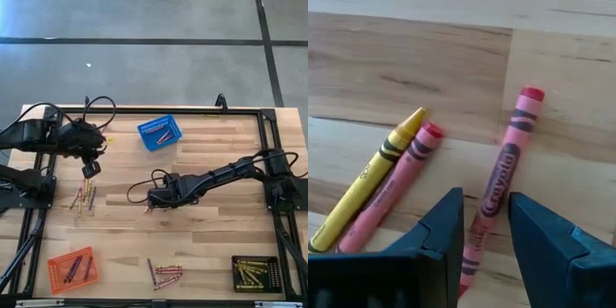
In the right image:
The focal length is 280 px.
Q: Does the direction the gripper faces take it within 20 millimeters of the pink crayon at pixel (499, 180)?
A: yes
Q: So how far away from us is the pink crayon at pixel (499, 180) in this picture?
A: 108 millimeters
